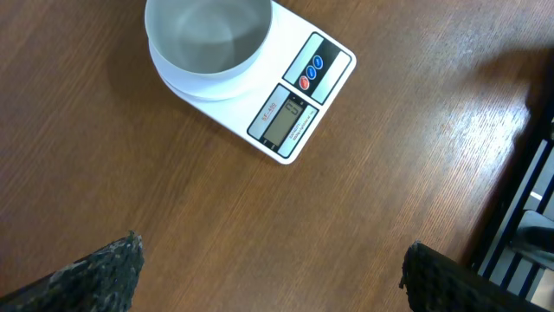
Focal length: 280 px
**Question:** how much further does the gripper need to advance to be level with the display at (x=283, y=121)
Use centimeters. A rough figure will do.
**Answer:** Around 23 centimeters

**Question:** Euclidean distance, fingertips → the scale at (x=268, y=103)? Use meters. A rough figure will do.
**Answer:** Around 0.24 meters

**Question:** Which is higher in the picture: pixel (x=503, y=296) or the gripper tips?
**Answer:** The gripper tips

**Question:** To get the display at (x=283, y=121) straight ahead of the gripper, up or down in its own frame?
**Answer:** Down

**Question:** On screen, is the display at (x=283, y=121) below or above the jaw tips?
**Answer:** Above

